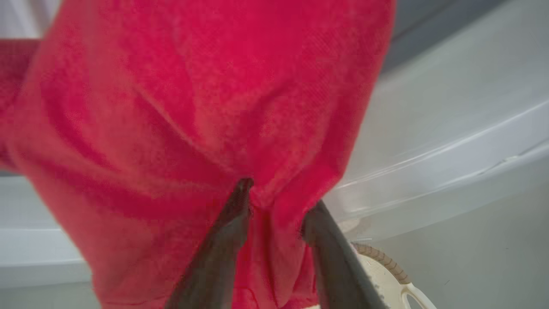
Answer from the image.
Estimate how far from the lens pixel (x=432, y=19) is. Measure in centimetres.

8.2cm.

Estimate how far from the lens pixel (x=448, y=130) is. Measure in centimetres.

12.0cm.

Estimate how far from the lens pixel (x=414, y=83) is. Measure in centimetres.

10.3cm.

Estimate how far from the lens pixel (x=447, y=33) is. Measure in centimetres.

8.6cm.

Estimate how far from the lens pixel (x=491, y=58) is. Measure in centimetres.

8.9cm.

